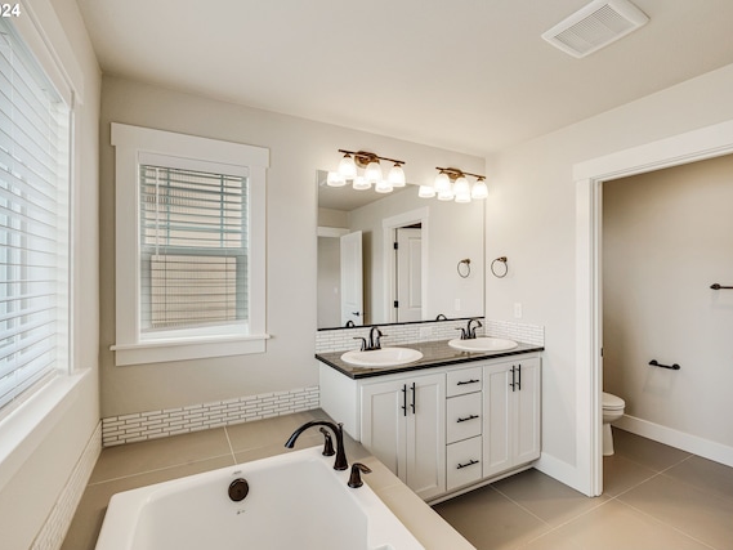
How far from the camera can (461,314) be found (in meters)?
3.02

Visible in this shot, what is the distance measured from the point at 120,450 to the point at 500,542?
6.56ft

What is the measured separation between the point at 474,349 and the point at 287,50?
2.04 m

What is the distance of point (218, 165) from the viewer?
7.00ft

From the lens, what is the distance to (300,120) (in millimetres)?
2364

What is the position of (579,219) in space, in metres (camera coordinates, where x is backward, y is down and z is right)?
(-2.42, -0.36, 1.38)

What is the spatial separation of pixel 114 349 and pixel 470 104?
2.34m

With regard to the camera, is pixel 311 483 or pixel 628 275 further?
pixel 628 275

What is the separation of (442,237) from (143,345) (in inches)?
83.2

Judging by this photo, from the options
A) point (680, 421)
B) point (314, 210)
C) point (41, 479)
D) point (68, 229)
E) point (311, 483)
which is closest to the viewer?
point (41, 479)

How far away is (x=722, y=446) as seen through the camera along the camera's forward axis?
2755 mm

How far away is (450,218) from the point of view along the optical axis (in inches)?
117

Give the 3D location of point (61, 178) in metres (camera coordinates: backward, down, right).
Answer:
(-1.31, -0.33, -1.04)

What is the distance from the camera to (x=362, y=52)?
1.71 meters

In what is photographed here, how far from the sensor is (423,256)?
2.86 m

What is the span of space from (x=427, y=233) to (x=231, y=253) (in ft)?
4.71

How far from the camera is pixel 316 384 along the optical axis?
94.1 inches

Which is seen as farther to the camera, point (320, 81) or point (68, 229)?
point (320, 81)

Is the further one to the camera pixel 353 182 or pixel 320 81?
pixel 353 182

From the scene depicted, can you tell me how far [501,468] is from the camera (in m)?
2.48

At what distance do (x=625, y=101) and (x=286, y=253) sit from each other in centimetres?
218

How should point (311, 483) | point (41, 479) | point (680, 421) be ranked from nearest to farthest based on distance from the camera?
1. point (41, 479)
2. point (311, 483)
3. point (680, 421)

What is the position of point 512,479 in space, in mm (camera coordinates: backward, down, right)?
(-2612, 1431, 1020)
